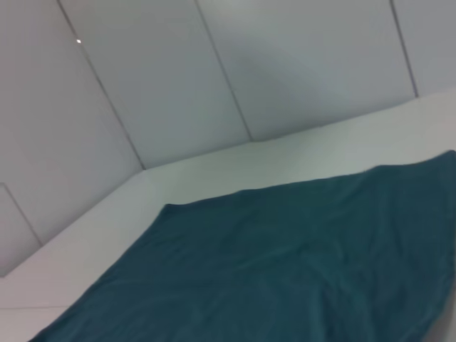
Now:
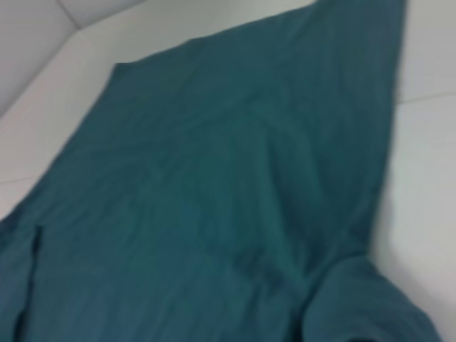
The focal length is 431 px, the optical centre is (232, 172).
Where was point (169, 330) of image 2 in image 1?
out of view
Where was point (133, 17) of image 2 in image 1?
[190, 165]
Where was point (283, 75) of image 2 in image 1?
[336, 233]
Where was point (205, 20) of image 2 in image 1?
[258, 174]
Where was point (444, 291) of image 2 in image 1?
out of view
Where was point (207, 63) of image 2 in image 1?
[257, 213]
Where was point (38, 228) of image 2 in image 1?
out of view
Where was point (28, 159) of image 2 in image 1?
[63, 285]
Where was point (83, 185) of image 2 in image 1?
[113, 320]
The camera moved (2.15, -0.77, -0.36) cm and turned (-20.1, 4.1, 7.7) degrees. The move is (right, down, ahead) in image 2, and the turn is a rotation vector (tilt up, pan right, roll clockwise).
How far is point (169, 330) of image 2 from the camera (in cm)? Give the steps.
Same point in image 1: out of view, so can't triangulate
Depth by eye: about 35.1 cm
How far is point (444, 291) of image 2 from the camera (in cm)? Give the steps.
Same point in image 1: out of view, so can't triangulate
Depth by eye: about 27.2 cm
